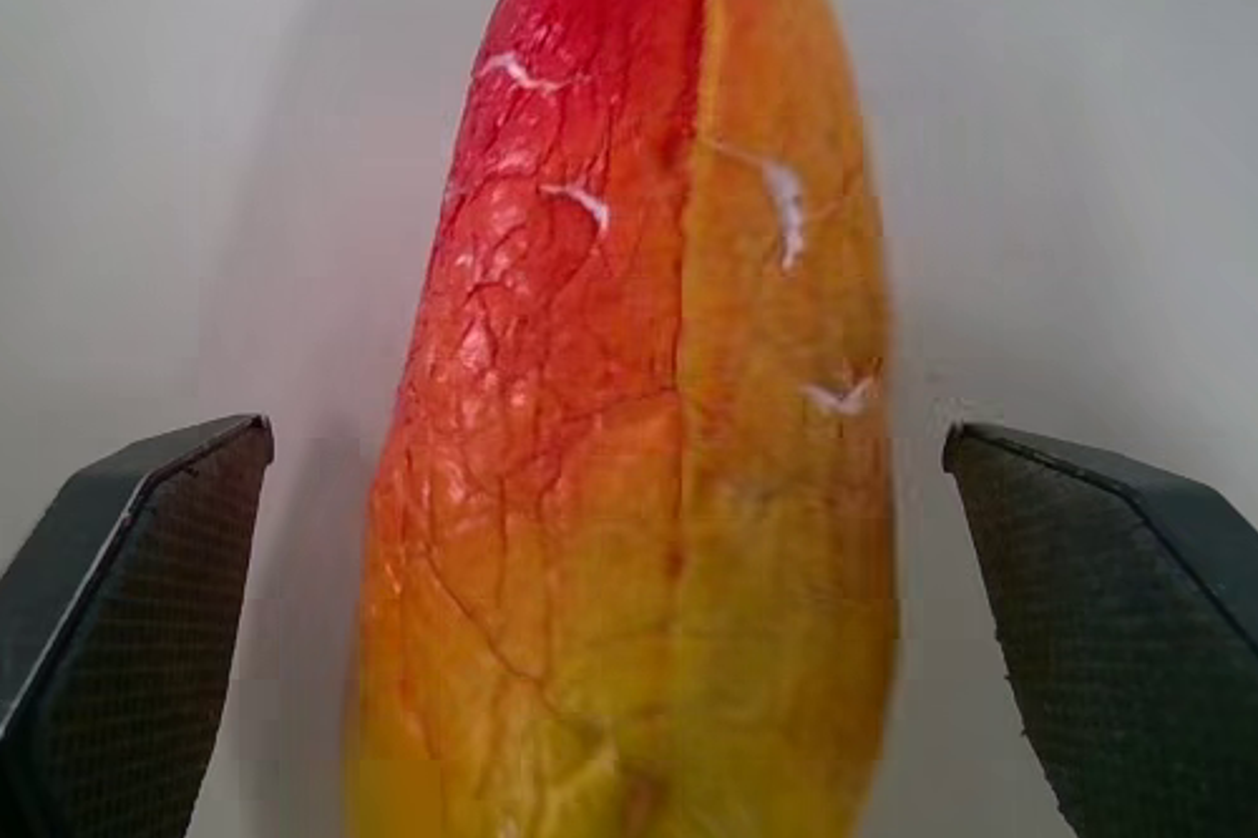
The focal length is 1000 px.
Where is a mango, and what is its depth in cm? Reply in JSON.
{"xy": [635, 471], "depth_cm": 6.8}
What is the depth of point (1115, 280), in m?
0.13
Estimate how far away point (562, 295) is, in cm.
7.5
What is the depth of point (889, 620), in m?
0.08
